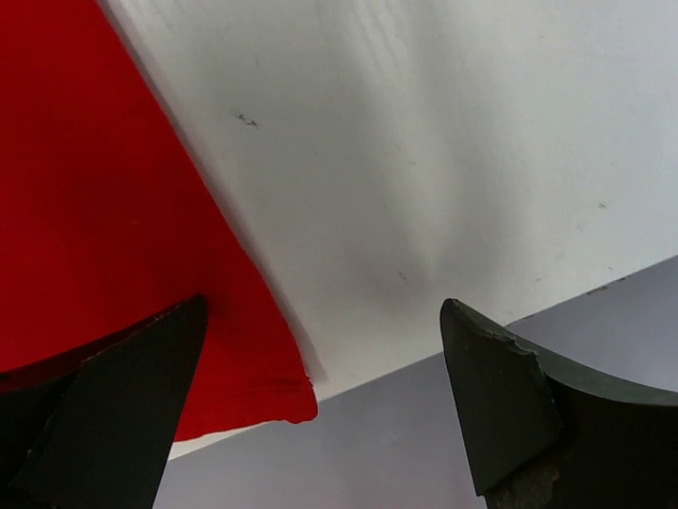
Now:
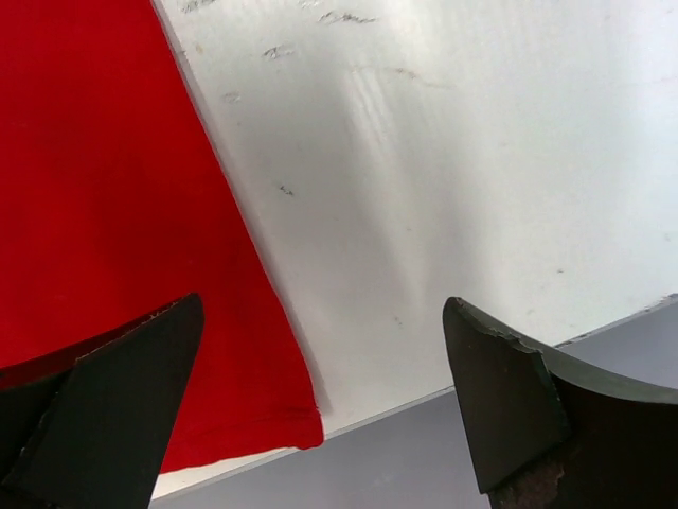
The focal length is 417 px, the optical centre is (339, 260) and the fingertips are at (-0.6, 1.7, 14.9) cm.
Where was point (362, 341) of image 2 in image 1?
[358, 301]
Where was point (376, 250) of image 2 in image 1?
[371, 192]
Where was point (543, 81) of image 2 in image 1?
out of view
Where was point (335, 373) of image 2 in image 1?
[326, 337]
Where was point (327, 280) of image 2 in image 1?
[310, 233]
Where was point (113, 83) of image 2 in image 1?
out of view
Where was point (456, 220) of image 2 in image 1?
[476, 146]
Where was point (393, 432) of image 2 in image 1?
[397, 391]
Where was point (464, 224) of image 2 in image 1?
[487, 151]
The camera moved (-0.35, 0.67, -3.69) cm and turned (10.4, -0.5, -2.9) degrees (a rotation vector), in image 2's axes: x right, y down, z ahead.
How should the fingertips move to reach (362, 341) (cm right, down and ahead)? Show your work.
In image 1: (358, 301)
Lens distortion: small
Corrected for the turn = (358, 301) rotated by (-10.4, 0.5, 2.9) degrees = (358, 381)
Parallax in y = 381 - 341 = 40 px
Pixels from centre = 381 - 260 = 121 px
Depth = (focal length · move down - pixels from centre · move ahead) / parallax = (417 · 0.67 - 121 · (-3.69)) / 40 = (279.39 - (-446.49)) / 40 = 725.88 / 40 = 18.1 cm
Right of the camera = (x - centre x) · depth / focal length = (362 - 339) · 18.1 / 417 = 1.0 cm
Down from the camera = (y - centre y) · depth / focal length = (341 - 260) · 18.1 / 417 = 3.5 cm
Offset = (right, down, depth) - fingertips = (1.0, 3.5, 18.1) - (-0.6, 1.7, 14.9) = (1.6, 1.8, 3.2) cm
Would closing now pinch that exact spot? no
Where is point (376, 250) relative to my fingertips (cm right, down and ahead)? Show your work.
In image 1: (371, 192)
Lens distortion: small
Corrected for the turn = (371, 192) rotated by (-10.4, 0.5, 2.9) degrees = (376, 270)
Parallax in y = 270 - 250 = 20 px
Pixels from centre = 270 - 260 = 10 px
Depth = (focal length · move down - pixels from centre · move ahead) / parallax = (417 · 0.67 - 10 · (-3.69)) / 20 = (279.39 - (-36.9)) / 20 = 316.29 / 20 = 15.8 cm
Right of the camera = (x - centre x) · depth / focal length = (376 - 339) · 15.8 / 417 = 1.4 cm
Down from the camera = (y - centre y) · depth / focal length = (250 - 260) · 15.8 / 417 = -0.4 cm
Offset = (right, down, depth) - fingertips = (1.4, -0.4, 15.8) - (-0.6, 1.7, 14.9) = (2.0, -2.1, 0.9) cm
Would closing now pinch that exact spot? no
